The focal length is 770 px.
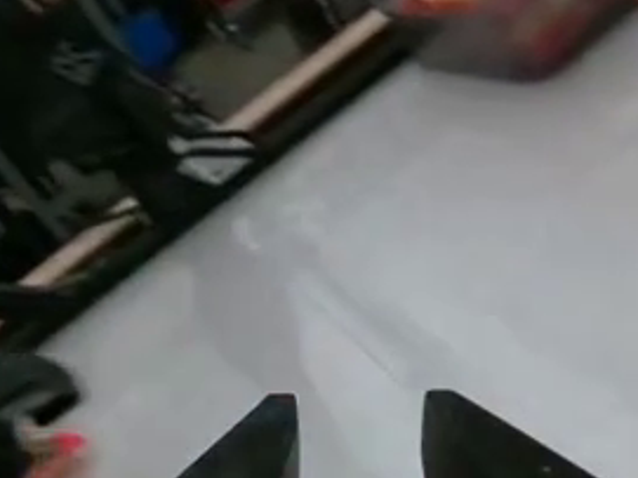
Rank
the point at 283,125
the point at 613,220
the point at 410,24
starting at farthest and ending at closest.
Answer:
the point at 283,125 → the point at 410,24 → the point at 613,220

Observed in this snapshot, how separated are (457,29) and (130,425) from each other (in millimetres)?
351

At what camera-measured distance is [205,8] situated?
4.047 metres

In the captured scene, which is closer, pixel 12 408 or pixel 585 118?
pixel 12 408

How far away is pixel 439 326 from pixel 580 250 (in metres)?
0.077

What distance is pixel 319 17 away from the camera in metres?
2.931

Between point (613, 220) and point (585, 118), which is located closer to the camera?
point (613, 220)

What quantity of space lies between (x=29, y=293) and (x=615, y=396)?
0.479 m

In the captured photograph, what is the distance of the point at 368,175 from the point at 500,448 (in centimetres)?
47.7

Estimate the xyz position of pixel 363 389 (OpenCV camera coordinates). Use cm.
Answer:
(2.2, 7.5, 37.8)

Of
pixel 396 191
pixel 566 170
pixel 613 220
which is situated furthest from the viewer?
pixel 396 191

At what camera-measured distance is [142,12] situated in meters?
3.969

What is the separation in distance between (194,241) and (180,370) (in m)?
0.171

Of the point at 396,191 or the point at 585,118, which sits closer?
the point at 585,118

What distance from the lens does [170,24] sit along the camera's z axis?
4043mm

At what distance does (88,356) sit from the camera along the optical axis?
56.6 centimetres

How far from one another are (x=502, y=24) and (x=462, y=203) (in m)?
0.133

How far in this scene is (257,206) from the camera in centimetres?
61.8

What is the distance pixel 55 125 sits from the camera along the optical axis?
1.937ft

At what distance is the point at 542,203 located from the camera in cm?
42.4

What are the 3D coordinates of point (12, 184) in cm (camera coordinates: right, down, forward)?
(-109.6, -19.2, 268.9)

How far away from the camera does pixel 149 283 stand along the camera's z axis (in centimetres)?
61.1

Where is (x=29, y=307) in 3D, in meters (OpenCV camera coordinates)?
(-0.241, 0.057, 0.619)
